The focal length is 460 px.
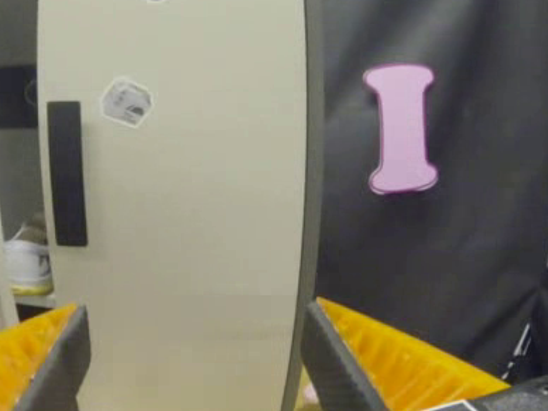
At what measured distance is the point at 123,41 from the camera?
363mm

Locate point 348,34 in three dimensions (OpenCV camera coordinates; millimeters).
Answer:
(169, -397, 880)

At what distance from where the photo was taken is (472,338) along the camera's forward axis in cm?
112.3

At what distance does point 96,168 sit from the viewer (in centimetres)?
39.4

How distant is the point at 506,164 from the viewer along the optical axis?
0.98 metres

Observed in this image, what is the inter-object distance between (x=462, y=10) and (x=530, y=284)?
0.81 metres

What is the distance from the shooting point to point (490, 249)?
1.04 metres

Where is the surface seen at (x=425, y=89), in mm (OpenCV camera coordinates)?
(340, -269, 917)

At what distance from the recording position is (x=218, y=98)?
389mm

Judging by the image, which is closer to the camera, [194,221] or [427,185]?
[194,221]

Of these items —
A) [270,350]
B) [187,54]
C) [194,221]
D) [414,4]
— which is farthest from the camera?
[414,4]

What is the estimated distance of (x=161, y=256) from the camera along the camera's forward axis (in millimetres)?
429

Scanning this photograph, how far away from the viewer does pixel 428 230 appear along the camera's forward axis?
1.01 meters

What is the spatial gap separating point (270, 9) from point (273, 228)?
9.11 inches

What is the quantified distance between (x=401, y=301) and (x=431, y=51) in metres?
0.66

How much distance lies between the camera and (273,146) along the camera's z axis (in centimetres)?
40.9

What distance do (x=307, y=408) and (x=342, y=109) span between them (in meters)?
0.66

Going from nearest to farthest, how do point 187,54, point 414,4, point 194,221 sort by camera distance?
point 187,54, point 194,221, point 414,4

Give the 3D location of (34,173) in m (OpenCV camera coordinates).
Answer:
(-0.390, -0.052, 0.665)

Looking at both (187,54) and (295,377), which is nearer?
(187,54)

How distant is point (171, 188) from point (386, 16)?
73.3 centimetres

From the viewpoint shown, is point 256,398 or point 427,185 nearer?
point 256,398

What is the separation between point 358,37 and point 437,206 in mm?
461
